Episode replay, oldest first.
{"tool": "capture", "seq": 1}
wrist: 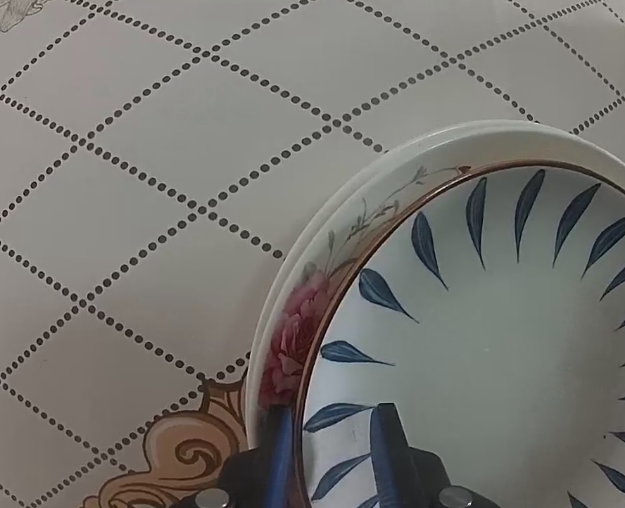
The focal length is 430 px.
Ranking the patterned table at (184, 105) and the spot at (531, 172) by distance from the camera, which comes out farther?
The patterned table at (184, 105)
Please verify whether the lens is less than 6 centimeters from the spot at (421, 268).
Nope
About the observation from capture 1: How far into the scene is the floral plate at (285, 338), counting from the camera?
12.3 centimeters
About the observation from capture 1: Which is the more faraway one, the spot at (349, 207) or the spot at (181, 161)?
The spot at (181, 161)
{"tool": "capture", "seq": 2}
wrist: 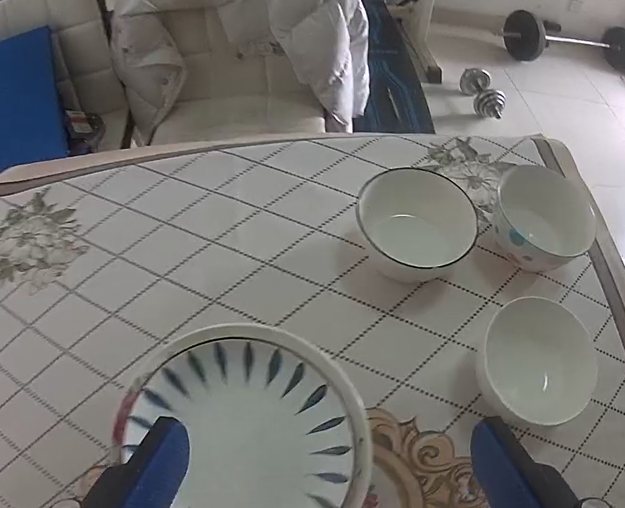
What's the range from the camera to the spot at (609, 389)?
35.0 centimeters
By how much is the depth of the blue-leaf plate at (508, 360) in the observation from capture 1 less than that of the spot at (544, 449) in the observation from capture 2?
17.1 centimeters
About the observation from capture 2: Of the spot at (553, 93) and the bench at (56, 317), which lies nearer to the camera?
The bench at (56, 317)
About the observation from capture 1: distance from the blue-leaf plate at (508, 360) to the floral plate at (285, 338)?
9.1 centimeters
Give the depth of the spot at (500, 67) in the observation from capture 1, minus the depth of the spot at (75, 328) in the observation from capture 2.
-21.1 centimeters
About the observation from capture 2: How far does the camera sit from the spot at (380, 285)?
41.1 centimeters
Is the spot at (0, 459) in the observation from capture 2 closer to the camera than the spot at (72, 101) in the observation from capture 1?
Nope
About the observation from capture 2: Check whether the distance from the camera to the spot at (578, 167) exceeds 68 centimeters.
Yep
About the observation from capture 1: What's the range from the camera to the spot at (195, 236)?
16.4 centimeters
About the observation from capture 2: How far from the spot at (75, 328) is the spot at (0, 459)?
16.2 centimeters
